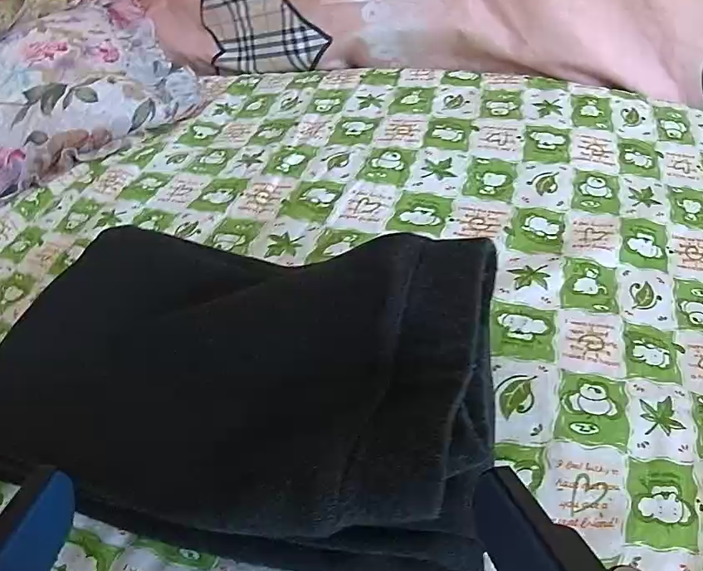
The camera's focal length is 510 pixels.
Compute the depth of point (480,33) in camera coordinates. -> About 16.2 inches.
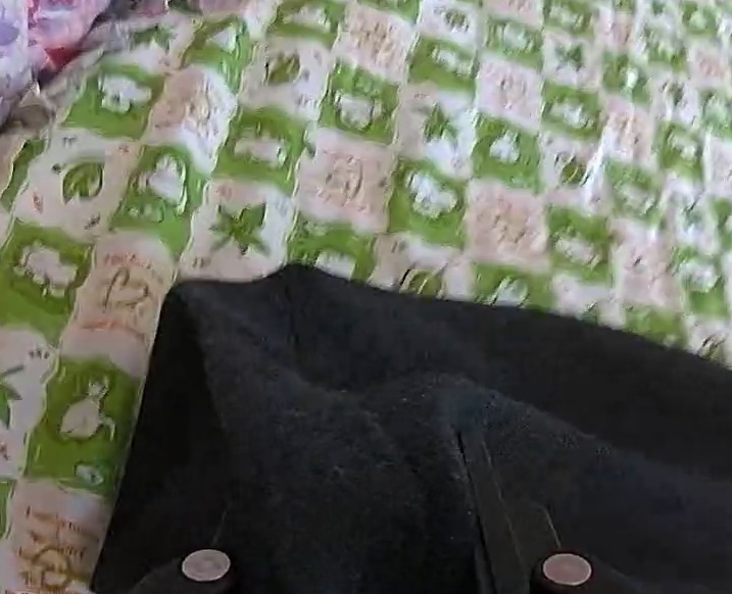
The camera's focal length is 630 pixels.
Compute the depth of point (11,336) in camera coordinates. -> About 7.4 inches.
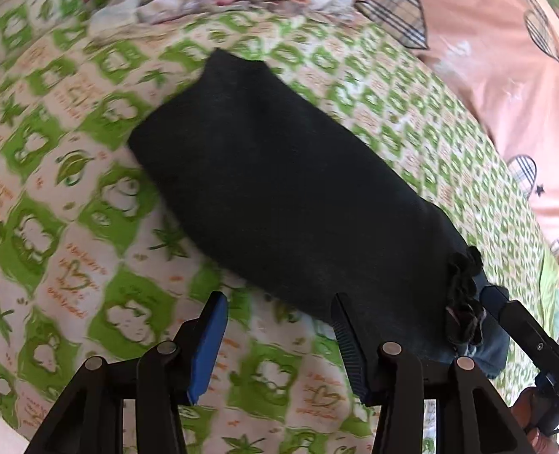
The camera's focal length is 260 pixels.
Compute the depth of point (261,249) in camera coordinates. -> About 5.2 inches.
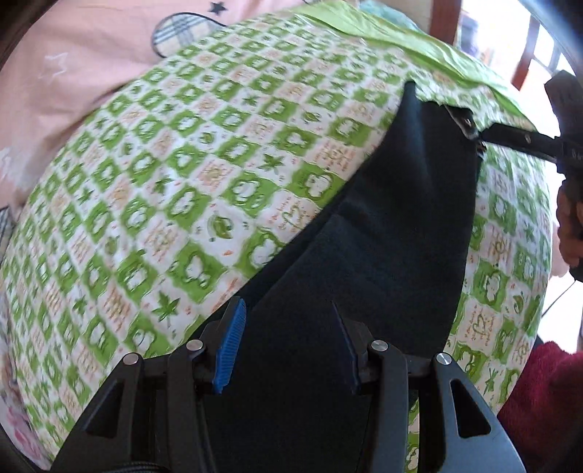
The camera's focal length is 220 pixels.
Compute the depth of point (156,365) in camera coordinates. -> About 2.7 inches.
